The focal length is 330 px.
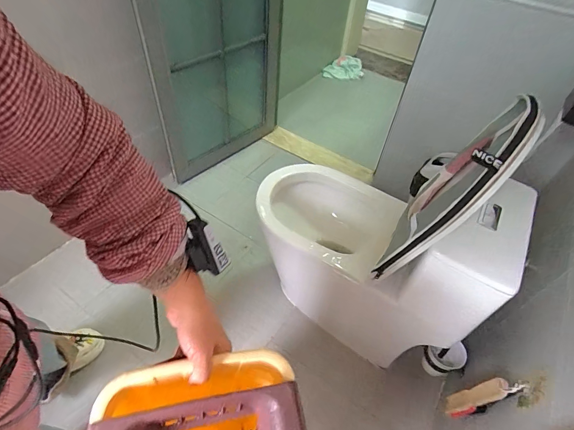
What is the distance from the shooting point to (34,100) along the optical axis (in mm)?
238

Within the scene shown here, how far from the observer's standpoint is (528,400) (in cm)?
58.6

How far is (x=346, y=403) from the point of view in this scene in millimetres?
1019

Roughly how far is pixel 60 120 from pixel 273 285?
1.064 meters

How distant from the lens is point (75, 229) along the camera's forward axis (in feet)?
1.096

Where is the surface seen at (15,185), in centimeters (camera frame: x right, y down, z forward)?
(-22.8, -2.5, 28.0)

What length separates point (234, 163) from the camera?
5.733 ft

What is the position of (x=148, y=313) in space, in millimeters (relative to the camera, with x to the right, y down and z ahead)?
(-508, 361, 1225)

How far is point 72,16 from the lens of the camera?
41.54 inches

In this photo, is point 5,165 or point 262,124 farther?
point 262,124

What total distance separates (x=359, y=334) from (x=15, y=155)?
0.986m

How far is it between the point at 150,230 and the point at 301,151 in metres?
1.523

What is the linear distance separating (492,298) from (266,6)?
4.931 ft

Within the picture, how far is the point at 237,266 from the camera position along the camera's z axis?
4.296 ft

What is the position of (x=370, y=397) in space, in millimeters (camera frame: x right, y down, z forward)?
(255, 554, 1017)

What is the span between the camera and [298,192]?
1.145 m

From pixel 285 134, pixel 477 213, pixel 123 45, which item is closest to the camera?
pixel 477 213

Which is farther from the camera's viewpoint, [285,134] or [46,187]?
[285,134]

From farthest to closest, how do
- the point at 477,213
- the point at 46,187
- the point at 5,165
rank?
the point at 477,213
the point at 46,187
the point at 5,165

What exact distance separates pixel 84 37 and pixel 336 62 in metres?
1.664

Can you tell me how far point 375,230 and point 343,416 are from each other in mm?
574

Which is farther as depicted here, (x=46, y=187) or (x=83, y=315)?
(x=83, y=315)

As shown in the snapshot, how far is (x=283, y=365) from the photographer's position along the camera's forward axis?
0.422 meters
